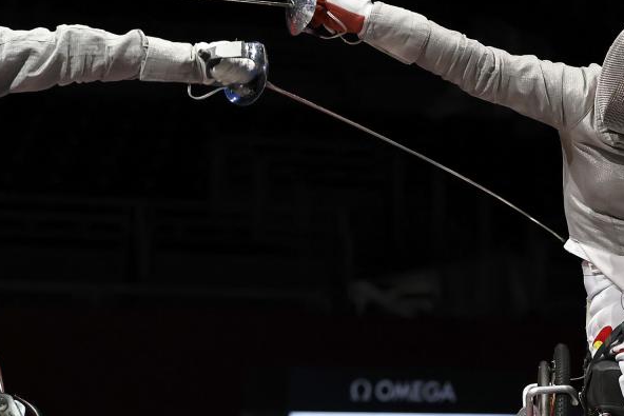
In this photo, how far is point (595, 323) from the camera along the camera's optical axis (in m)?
5.42

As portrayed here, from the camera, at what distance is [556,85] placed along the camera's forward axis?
5317mm

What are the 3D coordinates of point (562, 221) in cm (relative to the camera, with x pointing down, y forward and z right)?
(8, 1761, 143)

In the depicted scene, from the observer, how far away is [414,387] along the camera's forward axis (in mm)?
14031

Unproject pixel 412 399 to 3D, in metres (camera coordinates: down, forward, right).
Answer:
(0.87, 14.00, 0.46)

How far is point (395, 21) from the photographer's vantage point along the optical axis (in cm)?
534

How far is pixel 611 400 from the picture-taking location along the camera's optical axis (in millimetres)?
5003

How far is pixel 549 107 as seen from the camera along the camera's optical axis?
5.35 meters

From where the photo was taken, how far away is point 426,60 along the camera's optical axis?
537 centimetres

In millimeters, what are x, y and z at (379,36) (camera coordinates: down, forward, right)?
(-300, 5373, 119)

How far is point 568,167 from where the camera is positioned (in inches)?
218

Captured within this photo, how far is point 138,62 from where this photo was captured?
17.3ft
